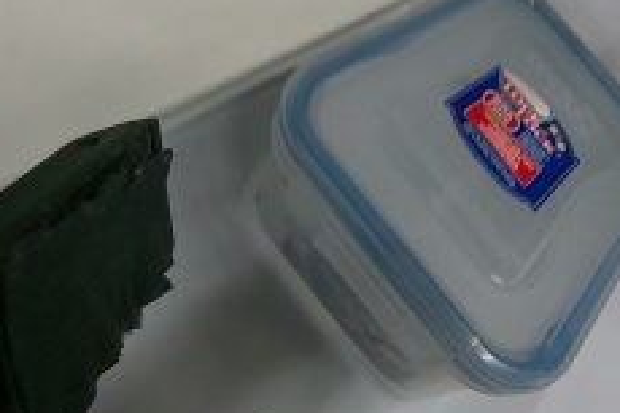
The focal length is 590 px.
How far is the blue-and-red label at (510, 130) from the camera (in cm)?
16.1
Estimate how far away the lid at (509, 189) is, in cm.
15.1
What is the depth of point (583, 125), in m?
0.179
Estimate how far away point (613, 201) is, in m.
0.167
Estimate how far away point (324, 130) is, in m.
0.131
